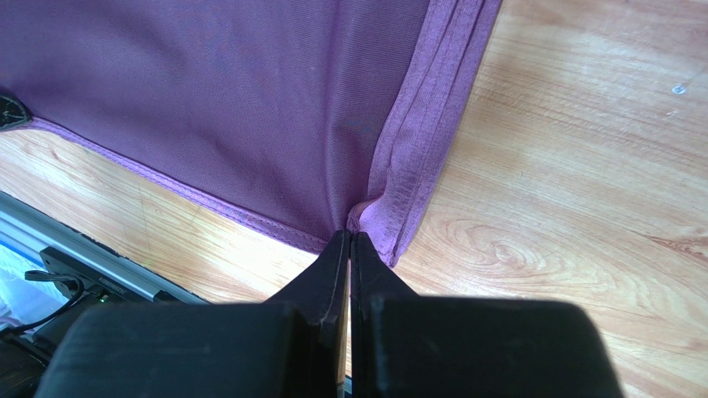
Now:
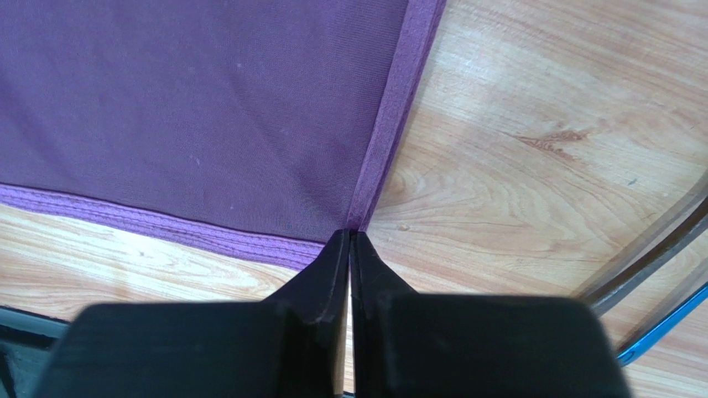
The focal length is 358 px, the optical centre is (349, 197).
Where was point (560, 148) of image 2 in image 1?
[699, 252]
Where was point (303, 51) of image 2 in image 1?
[444, 153]
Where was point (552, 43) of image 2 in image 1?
[690, 159]
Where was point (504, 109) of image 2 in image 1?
[632, 211]
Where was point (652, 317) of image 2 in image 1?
out of view
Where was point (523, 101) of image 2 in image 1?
[654, 206]
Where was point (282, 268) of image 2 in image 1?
hidden
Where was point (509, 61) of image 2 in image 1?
[639, 172]
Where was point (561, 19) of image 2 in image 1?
[700, 139]
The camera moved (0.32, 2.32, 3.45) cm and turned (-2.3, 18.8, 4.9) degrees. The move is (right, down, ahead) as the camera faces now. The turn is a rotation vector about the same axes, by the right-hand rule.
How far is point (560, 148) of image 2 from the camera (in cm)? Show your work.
Match in image 1: (699, 252)
Lens distortion: small
With the camera's turn undone = (699, 252) rotated by (2.3, -18.8, -4.9) degrees = (521, 208)
Parallax in y = 208 - 148 = 60 px
Pixels from centre = 208 - 197 = 11 px
Depth = (focal length * move down - pixels from centre * move ahead) / parallax = (358 * 2.32 - 11 * 3.45) / 60 = (830.56 - 37.95) / 60 = 792.61 / 60 = 13.2 cm
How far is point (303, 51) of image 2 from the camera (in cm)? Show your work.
Match in image 1: (444, 153)
Lens distortion: small
With the camera's turn undone = (444, 153) rotated by (2.3, -18.8, -4.9) degrees = (320, 137)
Parallax in y = 137 - 51 = 86 px
Pixels from centre = 137 - 197 = -60 px
Depth = (focal length * move down - pixels from centre * move ahead) / parallax = (358 * 2.32 - (-60) * 3.45) / 86 = (830.56 - (-207)) / 86 = 1037.56 / 86 = 12.1 cm
